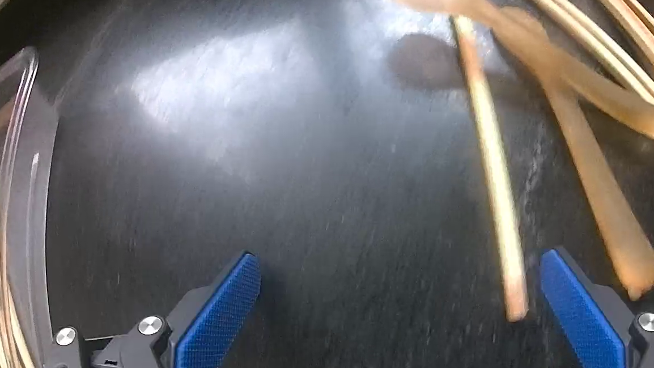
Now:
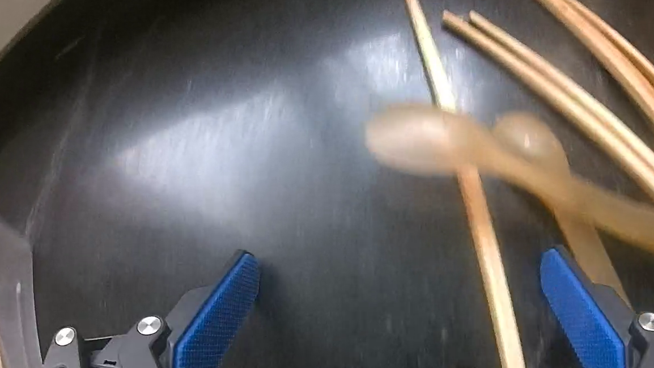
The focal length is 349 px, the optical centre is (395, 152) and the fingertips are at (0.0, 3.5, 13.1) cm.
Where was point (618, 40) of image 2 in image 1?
out of view
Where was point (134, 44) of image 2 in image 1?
out of view
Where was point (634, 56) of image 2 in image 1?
[629, 0]
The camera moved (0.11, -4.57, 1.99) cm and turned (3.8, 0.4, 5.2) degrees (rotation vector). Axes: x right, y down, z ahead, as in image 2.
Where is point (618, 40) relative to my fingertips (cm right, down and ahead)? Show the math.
Same point in image 1: out of view, so can't triangulate
Estimated depth ≈ 14.9 cm
Right of the camera ≈ 11.7 cm
Down from the camera ≈ -5.9 cm
Offset = (right, down, depth) − fingertips = (11.7, -5.9, 14.9) − (0.0, 3.5, 13.1) = (11.7, -9.4, 1.8) cm
Between the fingers? no
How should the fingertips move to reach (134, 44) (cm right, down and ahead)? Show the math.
Same point in image 1: out of view, so can't triangulate
Estimated depth ≈ 16.6 cm
Right of the camera ≈ -16.4 cm
Down from the camera ≈ -6.8 cm
Offset = (right, down, depth) − fingertips = (-16.4, -6.8, 16.6) − (0.0, 3.5, 13.1) = (-16.4, -10.3, 3.5) cm
Between the fingers? no
